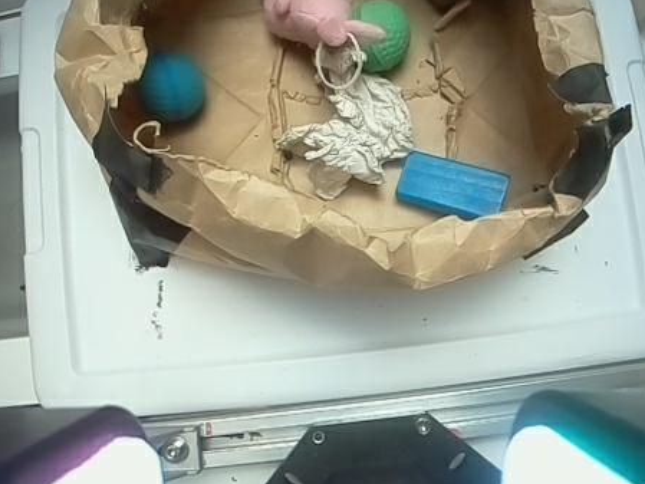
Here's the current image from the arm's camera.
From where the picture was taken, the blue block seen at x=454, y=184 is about 28 centimeters away.
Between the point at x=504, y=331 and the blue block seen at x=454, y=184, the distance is 10 centimeters.
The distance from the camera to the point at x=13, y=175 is 32 centimeters.
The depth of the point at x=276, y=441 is 28 centimeters.
